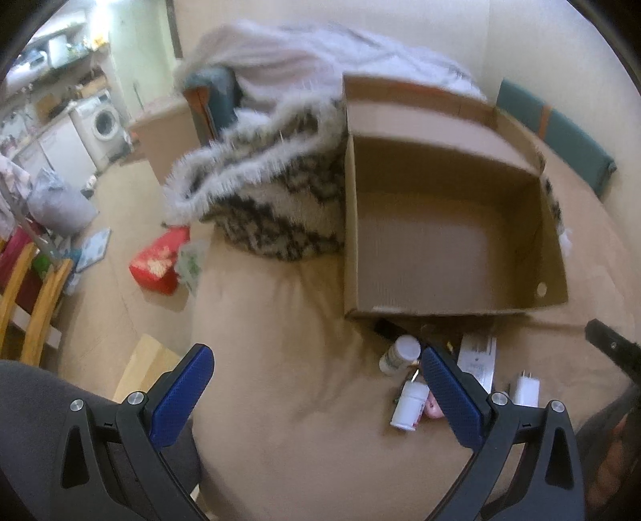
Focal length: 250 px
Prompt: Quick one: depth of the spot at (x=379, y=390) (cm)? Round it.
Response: 22 cm

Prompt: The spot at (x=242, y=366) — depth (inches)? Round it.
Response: 9 in

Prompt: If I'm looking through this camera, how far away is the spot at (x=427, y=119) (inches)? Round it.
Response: 11 in

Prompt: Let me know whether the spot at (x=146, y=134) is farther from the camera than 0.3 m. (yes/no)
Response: yes

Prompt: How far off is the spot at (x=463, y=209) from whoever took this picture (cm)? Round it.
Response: 31 cm

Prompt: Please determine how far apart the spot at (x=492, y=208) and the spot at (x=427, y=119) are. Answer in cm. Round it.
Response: 17 cm

